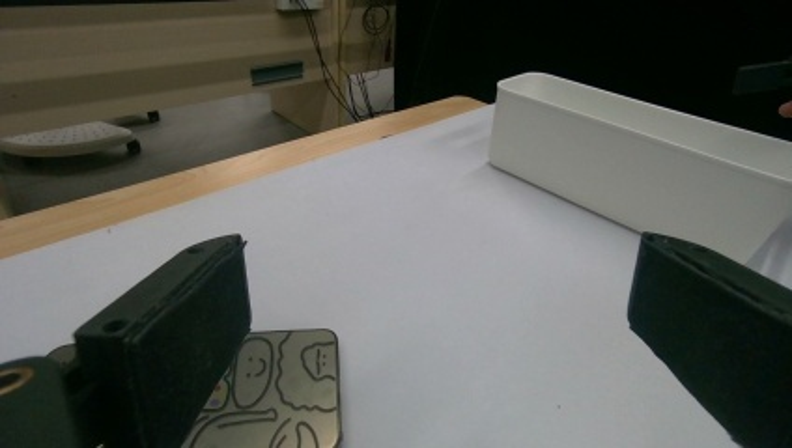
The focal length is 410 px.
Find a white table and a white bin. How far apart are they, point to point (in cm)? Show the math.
White table: pixel (421, 260), depth ≈ 33.7 cm
White bin: pixel (645, 159), depth ≈ 35.1 cm
Gap in the image plane ≈ 21.5 cm
Depth gap = 35.1 − 33.7 = 1.4 cm
Straight-line distance = √(gap in the image plane² + depth gap²) = √(21.5² + 1.4²) = 21.5 cm
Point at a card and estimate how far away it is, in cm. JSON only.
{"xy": [281, 392], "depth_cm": 22.1}
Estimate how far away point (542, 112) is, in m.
0.400
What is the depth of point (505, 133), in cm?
44.1
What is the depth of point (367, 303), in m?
0.295
